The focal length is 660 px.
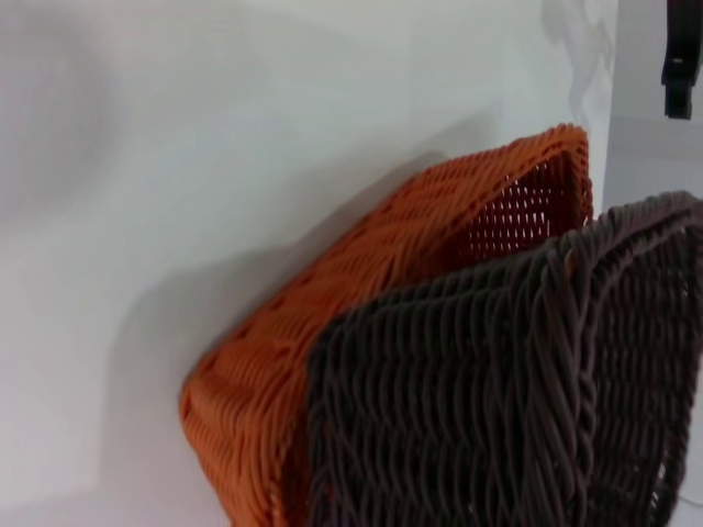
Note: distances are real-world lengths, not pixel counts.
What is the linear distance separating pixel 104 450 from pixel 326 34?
0.219 metres

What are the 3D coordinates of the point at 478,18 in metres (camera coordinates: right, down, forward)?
(0.078, -0.162, 0.438)

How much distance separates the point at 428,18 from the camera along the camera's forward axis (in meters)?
0.395

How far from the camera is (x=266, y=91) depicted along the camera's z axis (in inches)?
12.18

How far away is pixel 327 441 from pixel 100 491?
0.125m

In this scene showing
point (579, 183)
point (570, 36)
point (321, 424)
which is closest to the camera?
point (321, 424)

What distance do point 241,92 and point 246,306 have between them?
0.342 ft

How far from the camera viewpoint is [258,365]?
0.274m

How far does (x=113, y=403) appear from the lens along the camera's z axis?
0.934 ft

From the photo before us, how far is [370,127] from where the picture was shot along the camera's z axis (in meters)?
0.378

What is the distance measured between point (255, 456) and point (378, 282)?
8.6 centimetres

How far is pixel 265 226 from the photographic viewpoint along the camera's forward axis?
1.081ft

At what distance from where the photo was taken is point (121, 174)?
0.261 m

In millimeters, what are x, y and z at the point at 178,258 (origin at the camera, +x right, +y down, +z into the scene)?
(-79, -3, 292)

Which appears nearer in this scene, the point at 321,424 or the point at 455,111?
the point at 321,424

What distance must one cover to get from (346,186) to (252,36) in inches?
4.11

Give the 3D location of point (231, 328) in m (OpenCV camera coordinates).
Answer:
(-0.063, 0.032, 0.328)

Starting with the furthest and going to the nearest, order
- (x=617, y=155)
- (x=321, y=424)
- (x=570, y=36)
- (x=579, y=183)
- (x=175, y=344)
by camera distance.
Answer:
1. (x=617, y=155)
2. (x=570, y=36)
3. (x=579, y=183)
4. (x=175, y=344)
5. (x=321, y=424)

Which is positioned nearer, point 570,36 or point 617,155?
point 570,36

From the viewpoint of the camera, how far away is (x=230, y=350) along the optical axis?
0.993ft

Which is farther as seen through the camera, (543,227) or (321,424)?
(543,227)

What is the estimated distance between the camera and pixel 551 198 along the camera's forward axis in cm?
41.6

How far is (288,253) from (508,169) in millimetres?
121
